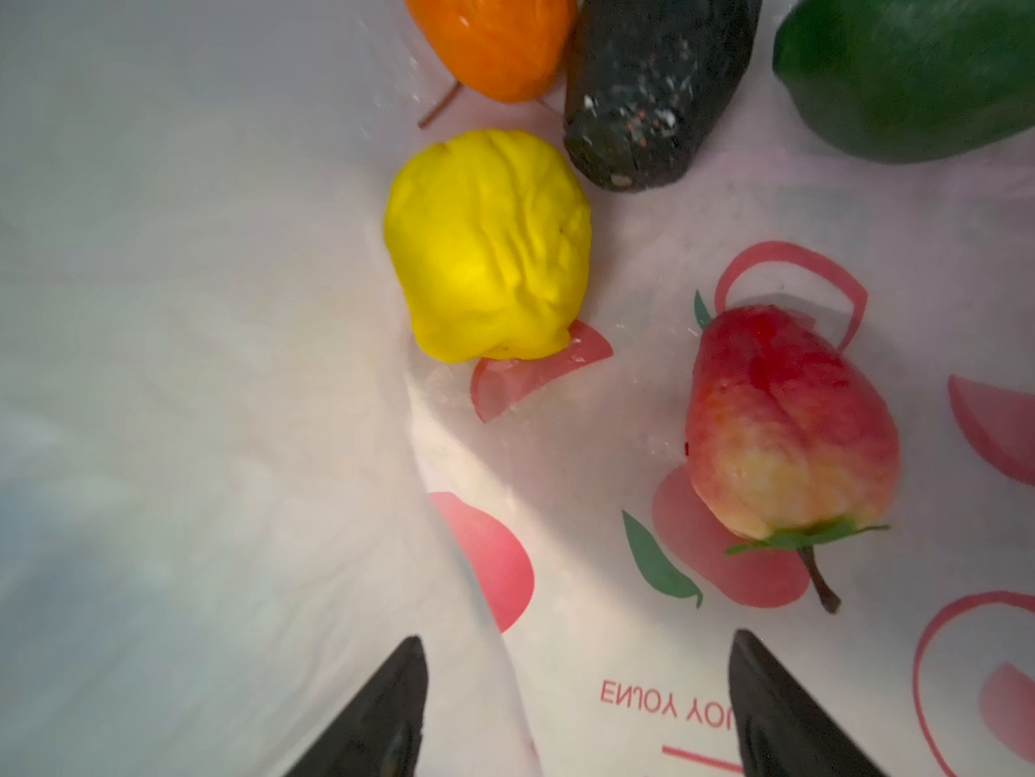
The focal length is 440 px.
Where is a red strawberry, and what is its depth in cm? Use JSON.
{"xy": [790, 424], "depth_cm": 12.2}
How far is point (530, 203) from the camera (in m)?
0.129
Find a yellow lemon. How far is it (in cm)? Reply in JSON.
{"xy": [488, 245], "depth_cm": 12.5}
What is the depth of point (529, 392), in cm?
18.4
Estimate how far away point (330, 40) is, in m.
0.206
